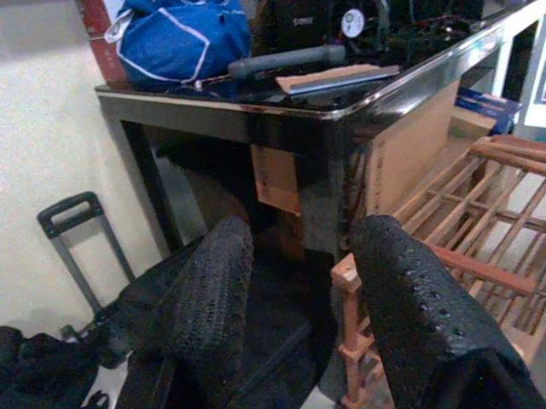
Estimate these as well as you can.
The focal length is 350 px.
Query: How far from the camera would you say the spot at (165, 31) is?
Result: 0.646 m
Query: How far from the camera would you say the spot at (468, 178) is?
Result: 0.657 m
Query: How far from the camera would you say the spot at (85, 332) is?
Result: 0.877 m
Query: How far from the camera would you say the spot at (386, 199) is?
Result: 0.622 m
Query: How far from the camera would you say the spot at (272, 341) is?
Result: 0.646 m
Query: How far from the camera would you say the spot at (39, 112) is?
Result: 0.769 m
